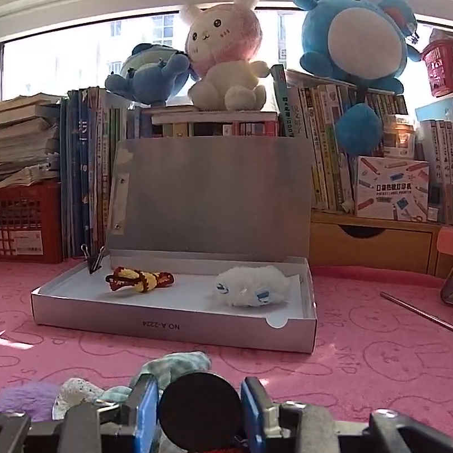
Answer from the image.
[request] To push the yellow-and-red crochet toy off the farther of the photo's left and right edges, which side of it do I poke, left or right?
[reply] Left
[request] After a vertical flip of this frame, where would the yellow-and-red crochet toy appear: left or right?
[reply] Left
